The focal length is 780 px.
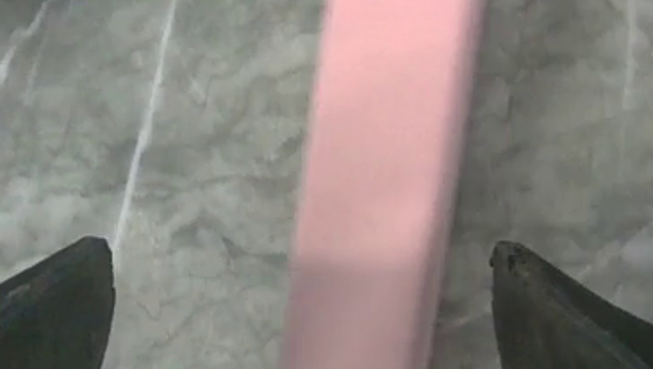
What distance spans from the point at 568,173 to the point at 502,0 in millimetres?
44

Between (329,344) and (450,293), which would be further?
(450,293)

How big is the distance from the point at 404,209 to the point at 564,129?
5.0 cm

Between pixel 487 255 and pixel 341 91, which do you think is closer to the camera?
pixel 341 91

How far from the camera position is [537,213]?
0.18 meters

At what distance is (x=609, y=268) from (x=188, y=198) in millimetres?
112

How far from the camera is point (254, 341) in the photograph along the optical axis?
21.1 cm

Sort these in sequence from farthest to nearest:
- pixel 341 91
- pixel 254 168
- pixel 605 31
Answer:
pixel 254 168, pixel 605 31, pixel 341 91

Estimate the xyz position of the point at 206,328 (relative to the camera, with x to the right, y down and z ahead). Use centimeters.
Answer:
(-3.3, 4.0, 21.6)

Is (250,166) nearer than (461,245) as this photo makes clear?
No

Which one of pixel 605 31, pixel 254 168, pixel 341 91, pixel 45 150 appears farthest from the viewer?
pixel 45 150

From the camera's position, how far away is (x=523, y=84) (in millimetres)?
182

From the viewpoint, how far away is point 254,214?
210 millimetres

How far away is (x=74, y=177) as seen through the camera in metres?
0.23

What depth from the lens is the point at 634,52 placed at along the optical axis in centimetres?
17.2

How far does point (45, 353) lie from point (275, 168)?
0.10 m

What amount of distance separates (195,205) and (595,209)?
0.11m

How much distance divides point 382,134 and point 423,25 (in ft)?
0.07

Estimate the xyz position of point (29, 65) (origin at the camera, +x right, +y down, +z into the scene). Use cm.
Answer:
(-9.3, -3.7, 24.0)

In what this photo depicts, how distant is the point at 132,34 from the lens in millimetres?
225

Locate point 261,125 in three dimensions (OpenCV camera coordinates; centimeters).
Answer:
(-1.8, -1.6, 20.9)

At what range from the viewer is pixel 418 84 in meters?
0.15

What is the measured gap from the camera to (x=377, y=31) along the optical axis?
0.15 m
